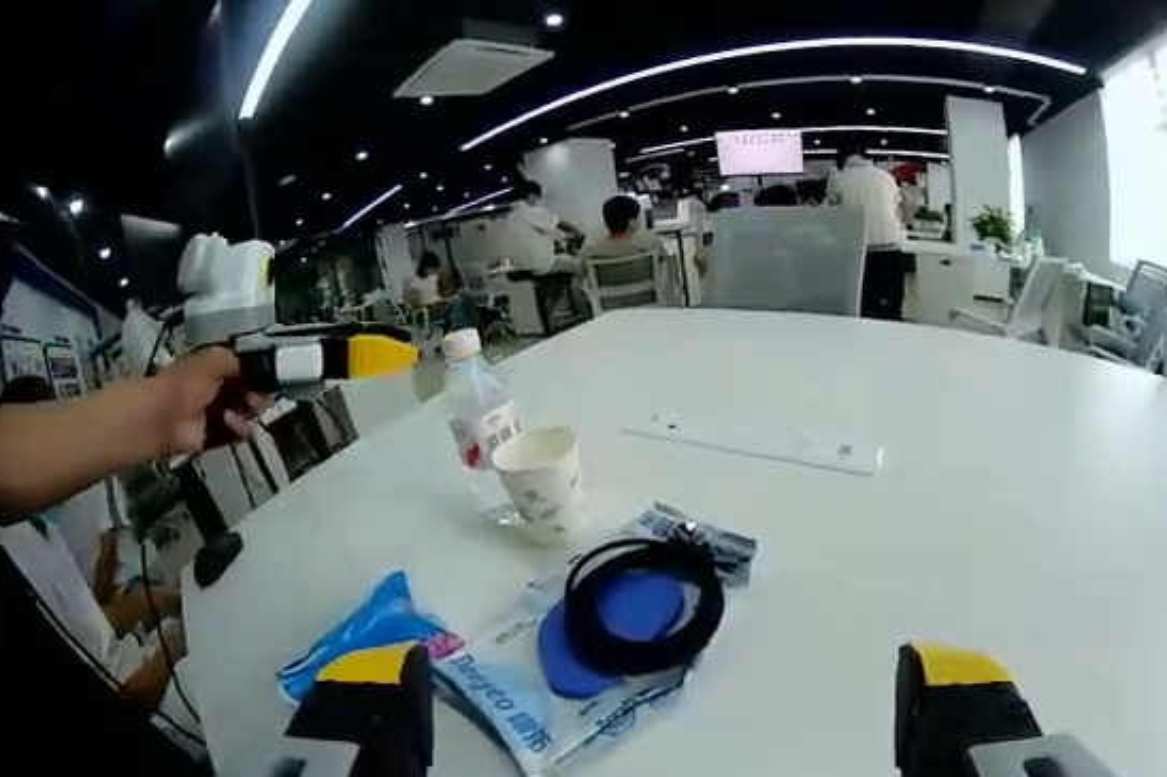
Q: Is the paper cup too wide for the fingers, given they open to 4 cm? Return a boolean.
A: True
Q: In the frame, is the power strip @ x=825, y=452 to the right or to the left of the long white strip @ x=646, y=71?
A: Right.
Q: The paper cup stays put; if you carried the power strip @ x=825, y=452 there, would you move it right or left across the image?
A: Left.
Q: So to get the long white strip @ x=646, y=71 to the power strip @ x=825, y=452, are we moving it closer to the camera or farther from the camera?
A: Closer.
Q: Is the long white strip @ x=646, y=71 at a larger or smaller distance from the camera than the paper cup? Say farther or closer.
A: Farther.
